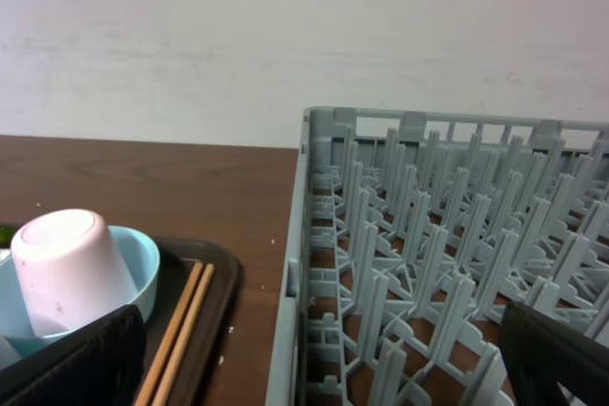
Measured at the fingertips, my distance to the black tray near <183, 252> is 11.9 in.
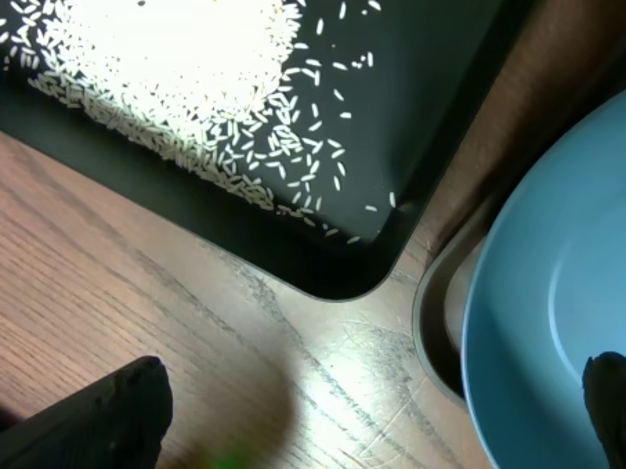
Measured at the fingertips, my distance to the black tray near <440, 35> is 5.7 in.
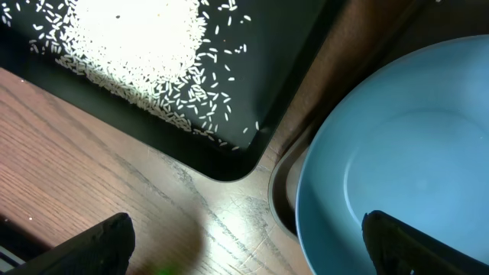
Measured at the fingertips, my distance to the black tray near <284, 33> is 5.7 in.
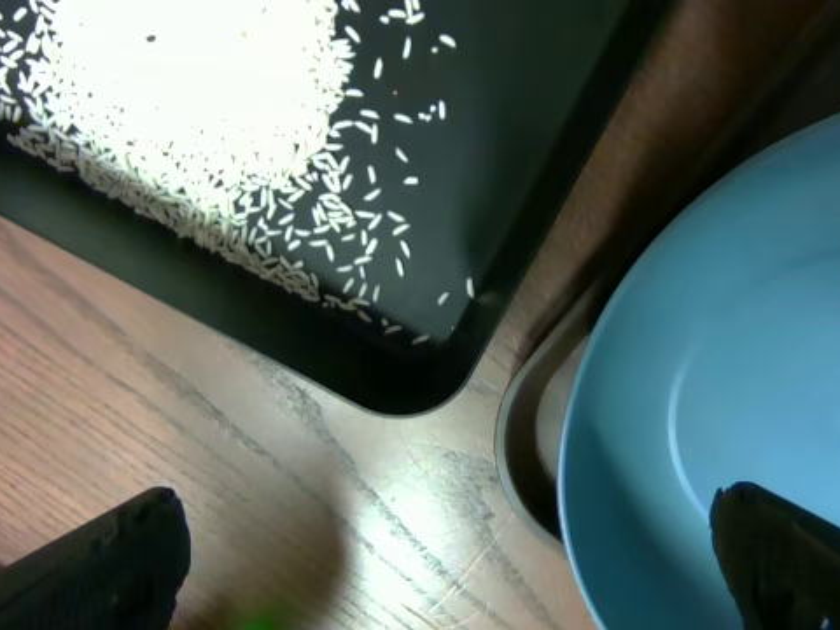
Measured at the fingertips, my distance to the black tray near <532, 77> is 5.7 in.
